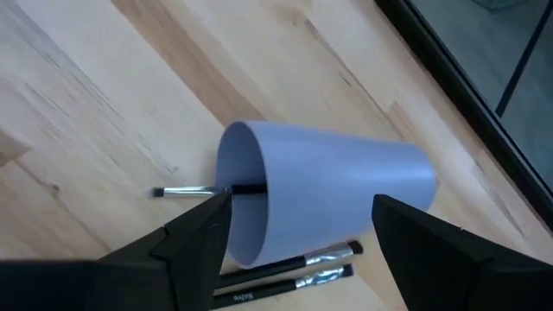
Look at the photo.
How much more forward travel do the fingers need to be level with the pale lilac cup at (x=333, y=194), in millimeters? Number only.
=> 25
